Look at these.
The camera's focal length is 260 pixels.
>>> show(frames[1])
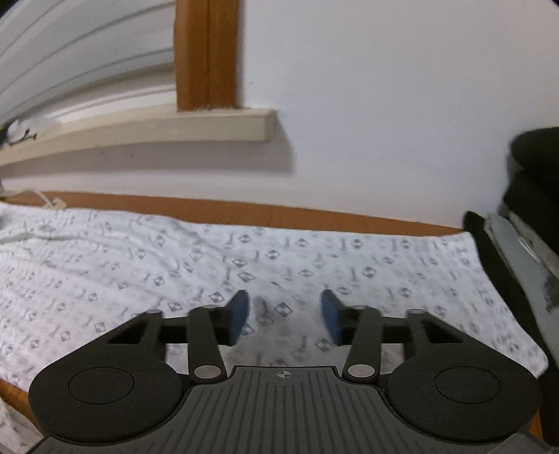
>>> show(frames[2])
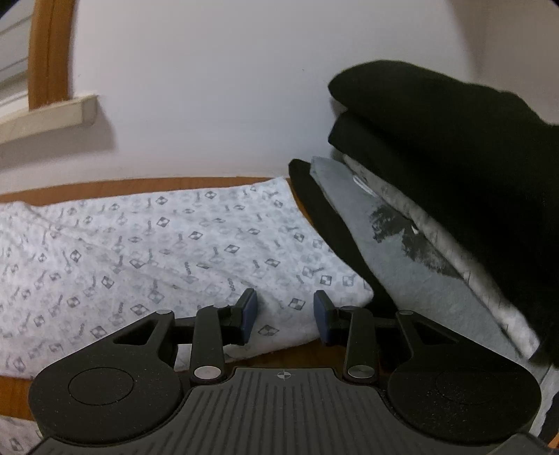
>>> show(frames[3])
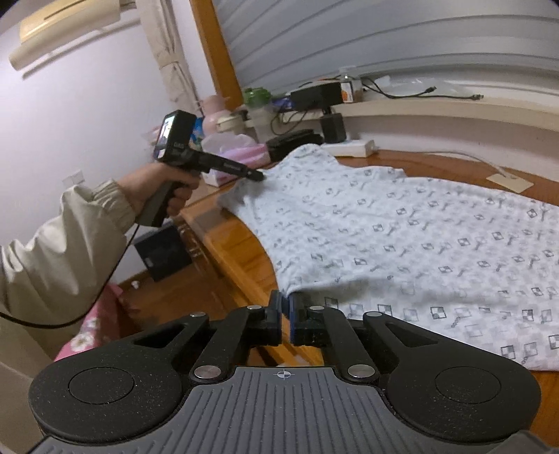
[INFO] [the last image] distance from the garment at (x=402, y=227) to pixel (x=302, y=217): 11.1 cm
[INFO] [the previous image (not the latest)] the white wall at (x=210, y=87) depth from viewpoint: 24.3 cm
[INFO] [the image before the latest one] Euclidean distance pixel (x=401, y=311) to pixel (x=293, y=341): 7.6 cm
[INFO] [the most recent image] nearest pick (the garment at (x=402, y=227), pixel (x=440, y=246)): Pixel (x=440, y=246)
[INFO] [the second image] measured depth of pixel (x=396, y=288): 16.1 cm
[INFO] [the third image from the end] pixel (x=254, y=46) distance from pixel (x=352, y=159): 15.3 cm
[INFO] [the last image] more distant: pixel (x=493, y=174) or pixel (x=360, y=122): Pixel (x=360, y=122)
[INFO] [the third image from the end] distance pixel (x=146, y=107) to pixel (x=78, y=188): 17.7 cm
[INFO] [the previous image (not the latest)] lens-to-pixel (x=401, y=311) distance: 8.6 cm
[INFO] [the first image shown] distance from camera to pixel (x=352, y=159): 25.9 cm
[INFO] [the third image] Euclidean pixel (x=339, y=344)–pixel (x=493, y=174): 40.7 cm
